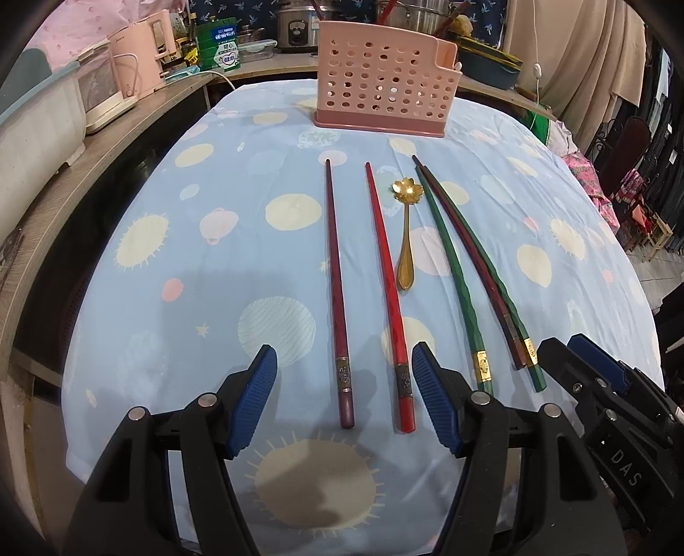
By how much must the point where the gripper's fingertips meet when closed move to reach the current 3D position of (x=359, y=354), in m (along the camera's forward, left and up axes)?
(0.018, -0.010, -0.010)

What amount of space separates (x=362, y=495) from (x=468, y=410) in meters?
0.084

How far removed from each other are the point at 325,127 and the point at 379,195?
15.1 cm

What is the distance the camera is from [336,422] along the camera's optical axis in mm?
126

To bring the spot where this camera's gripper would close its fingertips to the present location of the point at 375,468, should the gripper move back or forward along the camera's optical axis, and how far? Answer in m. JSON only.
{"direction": "back", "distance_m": 0.019}

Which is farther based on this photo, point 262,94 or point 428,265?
point 262,94

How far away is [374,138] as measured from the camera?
285 millimetres

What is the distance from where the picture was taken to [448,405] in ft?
0.241

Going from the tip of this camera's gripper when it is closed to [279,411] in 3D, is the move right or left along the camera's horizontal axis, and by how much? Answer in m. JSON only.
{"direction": "left", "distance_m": 0.034}

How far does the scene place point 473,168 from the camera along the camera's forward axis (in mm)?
268

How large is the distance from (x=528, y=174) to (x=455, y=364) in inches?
12.23

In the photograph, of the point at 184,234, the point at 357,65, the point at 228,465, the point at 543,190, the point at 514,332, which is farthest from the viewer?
the point at 543,190

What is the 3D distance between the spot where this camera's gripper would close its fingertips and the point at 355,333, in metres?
0.026

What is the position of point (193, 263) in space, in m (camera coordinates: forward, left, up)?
(0.177, 0.114, 0.011)

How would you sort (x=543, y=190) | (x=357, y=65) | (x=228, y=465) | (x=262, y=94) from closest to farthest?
1. (x=228, y=465)
2. (x=357, y=65)
3. (x=543, y=190)
4. (x=262, y=94)

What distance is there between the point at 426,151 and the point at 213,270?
0.264 meters

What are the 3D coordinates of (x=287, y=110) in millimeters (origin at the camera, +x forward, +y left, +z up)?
(332, 84, 252)

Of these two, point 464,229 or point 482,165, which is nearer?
point 464,229

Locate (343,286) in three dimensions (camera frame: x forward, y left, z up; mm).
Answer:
(173, 0, -6)

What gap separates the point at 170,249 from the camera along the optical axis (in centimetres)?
18.3

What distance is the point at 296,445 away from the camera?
4.61 inches

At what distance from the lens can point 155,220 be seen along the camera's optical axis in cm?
20.2

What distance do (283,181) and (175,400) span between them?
20.3 cm

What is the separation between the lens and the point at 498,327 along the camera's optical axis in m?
0.160

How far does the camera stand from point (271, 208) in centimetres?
21.1

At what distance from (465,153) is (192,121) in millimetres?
684
